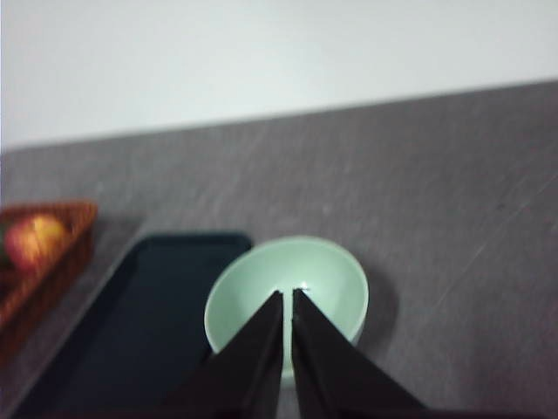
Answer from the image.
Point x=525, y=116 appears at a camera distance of 532 mm.
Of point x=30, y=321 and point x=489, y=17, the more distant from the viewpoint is point x=489, y=17.
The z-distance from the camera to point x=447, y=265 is 375 mm.
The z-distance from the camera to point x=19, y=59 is 777 mm.
